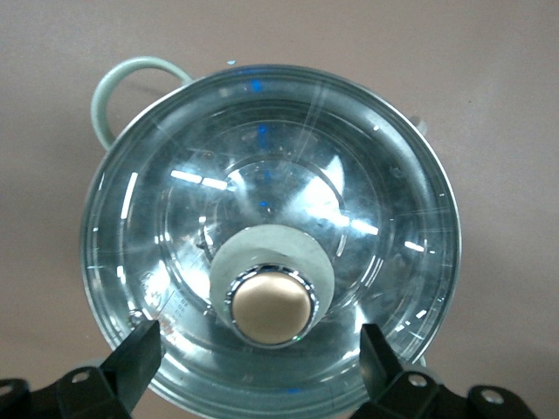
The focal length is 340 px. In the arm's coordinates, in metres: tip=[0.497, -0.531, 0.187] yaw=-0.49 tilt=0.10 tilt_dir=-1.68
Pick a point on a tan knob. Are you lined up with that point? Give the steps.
Tan knob: at (269, 304)
Spot straight below the gripper: (260, 341)
Gap right in the picture ≈ 0.005 m
Gap up in the picture ≈ 0.023 m
Picture right, in the arm's axes = (cos(yaw), sin(yaw)) = (cos(-0.49), sin(-0.49)) = (0.882, -0.471)
Picture up, in the arm's axes = (-sin(yaw), cos(yaw)) = (0.471, 0.882)
Move = gap right · picture right + gap up · picture up = 0.005 · (0.882, -0.471) + 0.023 · (0.471, 0.882) = (0.015, 0.018) m
Goal = tip + move = (0.497, -0.531) + (0.015, 0.018) = (0.512, -0.513) m
Distance to move = √(0.015² + 0.018²) = 0.023 m
Lined up (within 0.02 m)? 0.023 ≥ 0.02, so no
